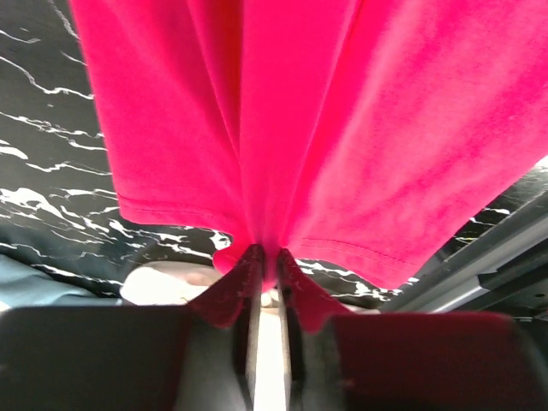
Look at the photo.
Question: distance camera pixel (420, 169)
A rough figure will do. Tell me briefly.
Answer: It's 16 cm away.

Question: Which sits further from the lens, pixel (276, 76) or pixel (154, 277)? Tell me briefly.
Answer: Pixel (154, 277) is the more distant one.

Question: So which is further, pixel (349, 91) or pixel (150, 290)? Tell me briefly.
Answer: Pixel (150, 290) is the more distant one.

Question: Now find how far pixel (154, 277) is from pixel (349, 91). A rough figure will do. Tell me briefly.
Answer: ~22 cm

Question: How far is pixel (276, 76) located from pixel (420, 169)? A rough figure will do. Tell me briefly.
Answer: They're about 9 cm apart.

